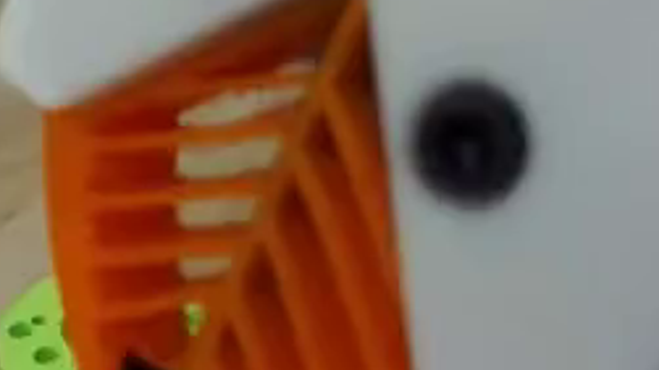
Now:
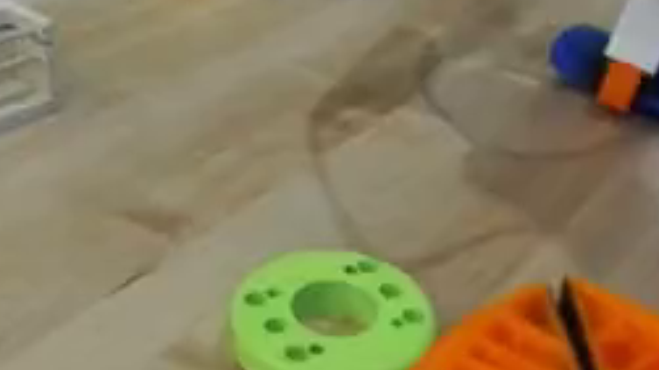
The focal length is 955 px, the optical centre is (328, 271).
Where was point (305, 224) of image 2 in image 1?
hidden
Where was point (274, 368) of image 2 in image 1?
out of view
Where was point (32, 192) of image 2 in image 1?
out of view
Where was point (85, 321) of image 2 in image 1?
out of view
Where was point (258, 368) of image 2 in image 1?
out of view
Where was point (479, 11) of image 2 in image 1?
out of view
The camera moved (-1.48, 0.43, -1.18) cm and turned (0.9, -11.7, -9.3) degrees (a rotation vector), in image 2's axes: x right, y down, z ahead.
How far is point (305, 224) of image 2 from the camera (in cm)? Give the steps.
Same point in image 1: hidden, so can't triangulate
Estimated depth ≈ 49.3 cm
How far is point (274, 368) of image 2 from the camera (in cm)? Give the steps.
Same point in image 1: out of view, so can't triangulate
Estimated depth ≈ 38.1 cm
